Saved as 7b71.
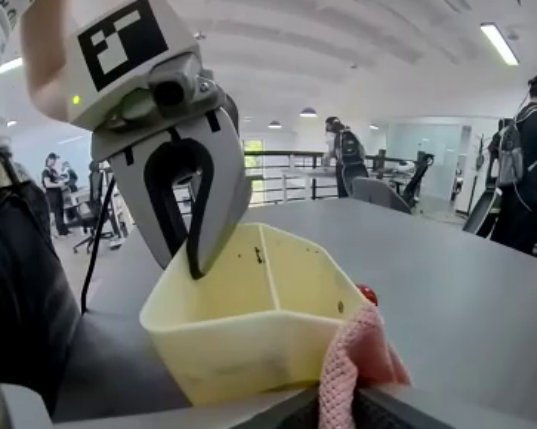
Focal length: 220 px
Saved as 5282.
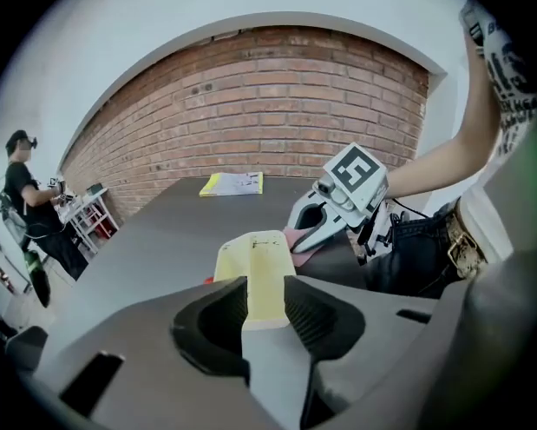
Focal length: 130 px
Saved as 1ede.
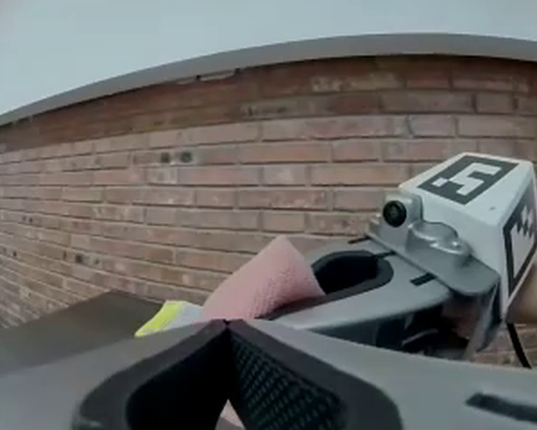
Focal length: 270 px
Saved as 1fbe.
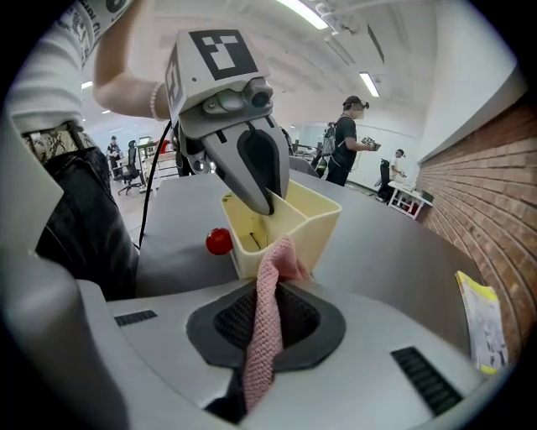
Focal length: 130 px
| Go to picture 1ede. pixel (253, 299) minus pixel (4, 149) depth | -85.5 centimetres. |
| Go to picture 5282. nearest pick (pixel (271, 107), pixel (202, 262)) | Pixel (202, 262). |
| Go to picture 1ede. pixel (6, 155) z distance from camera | 99.0 centimetres. |
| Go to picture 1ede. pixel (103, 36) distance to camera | 64.8 centimetres. |
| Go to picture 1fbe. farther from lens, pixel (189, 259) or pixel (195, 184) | Pixel (195, 184). |
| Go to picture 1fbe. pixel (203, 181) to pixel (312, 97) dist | 599.8 centimetres. |
